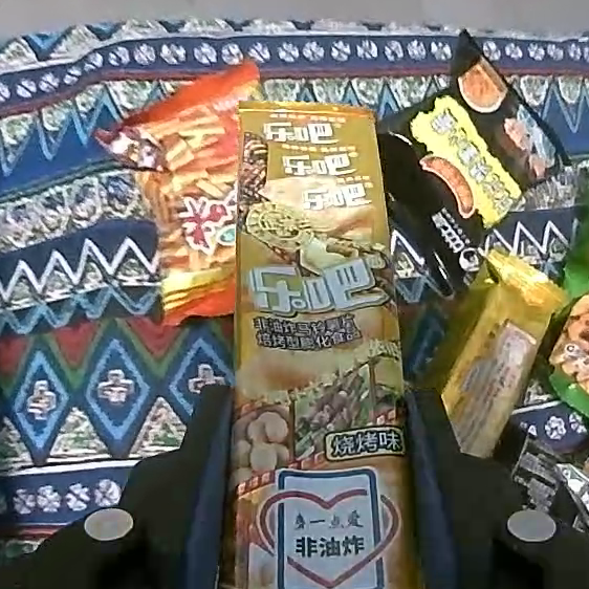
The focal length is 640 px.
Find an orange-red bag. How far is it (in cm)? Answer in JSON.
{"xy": [192, 202], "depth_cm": 24.1}
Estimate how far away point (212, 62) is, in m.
0.32
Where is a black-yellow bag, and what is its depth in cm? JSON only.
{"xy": [466, 171], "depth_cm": 28.9}
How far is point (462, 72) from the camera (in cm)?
30.3
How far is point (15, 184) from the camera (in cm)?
28.8
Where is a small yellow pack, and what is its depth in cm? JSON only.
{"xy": [498, 360], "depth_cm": 25.8}
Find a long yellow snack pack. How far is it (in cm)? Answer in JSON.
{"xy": [320, 328], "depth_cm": 12.0}
